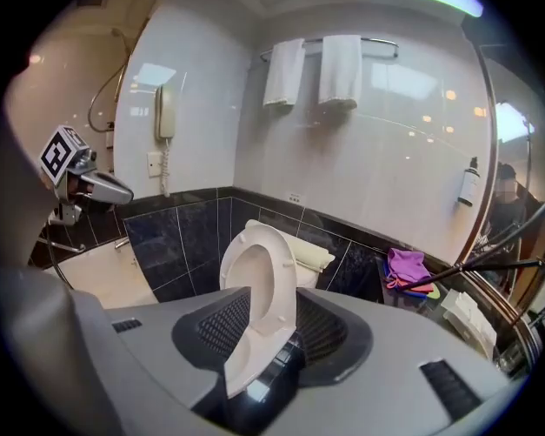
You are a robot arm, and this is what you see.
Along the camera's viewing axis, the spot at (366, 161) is 39 cm out.
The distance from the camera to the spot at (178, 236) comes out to 57 cm.
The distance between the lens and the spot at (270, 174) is 61 cm.
